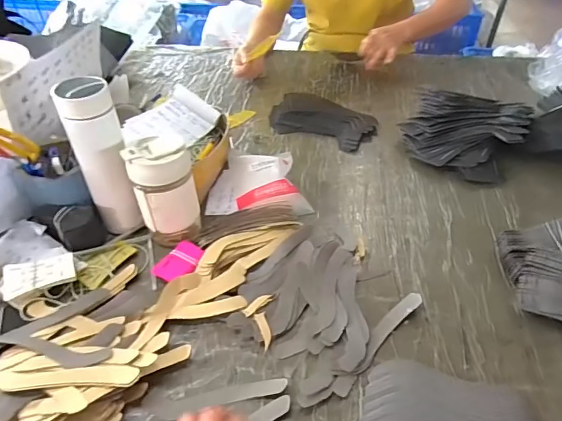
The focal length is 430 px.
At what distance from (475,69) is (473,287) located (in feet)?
2.432

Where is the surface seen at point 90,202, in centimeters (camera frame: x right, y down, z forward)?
(-27.6, -1.1, 64.5)

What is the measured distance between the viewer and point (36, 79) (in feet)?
2.157

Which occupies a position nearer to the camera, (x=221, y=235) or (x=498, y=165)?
(x=221, y=235)

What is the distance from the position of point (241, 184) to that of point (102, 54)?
429 mm

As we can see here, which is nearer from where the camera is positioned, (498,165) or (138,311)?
(138,311)

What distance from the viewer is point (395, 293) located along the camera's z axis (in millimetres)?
570

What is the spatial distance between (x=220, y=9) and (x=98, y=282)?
1.434 m

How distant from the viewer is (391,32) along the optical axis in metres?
0.978

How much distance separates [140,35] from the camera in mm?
1160

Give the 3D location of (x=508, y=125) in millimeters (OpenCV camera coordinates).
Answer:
(421, -157, 773)

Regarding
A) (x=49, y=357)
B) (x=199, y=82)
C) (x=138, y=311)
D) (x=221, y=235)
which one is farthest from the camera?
(x=199, y=82)

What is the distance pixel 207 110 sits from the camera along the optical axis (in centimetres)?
77.6

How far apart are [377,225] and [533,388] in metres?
0.299

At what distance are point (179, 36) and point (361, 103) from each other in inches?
41.89

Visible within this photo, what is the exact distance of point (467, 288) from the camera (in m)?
0.572

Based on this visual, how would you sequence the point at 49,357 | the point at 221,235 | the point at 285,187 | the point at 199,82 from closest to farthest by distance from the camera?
the point at 49,357
the point at 221,235
the point at 285,187
the point at 199,82

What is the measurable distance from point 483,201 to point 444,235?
12.1 cm

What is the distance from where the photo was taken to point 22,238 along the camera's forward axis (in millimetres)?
679

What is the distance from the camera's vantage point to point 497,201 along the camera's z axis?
703 millimetres

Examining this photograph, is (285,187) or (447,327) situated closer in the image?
(447,327)

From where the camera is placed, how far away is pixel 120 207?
634mm

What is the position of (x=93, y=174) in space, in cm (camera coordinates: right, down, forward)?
(-25.4, -4.9, 60.2)
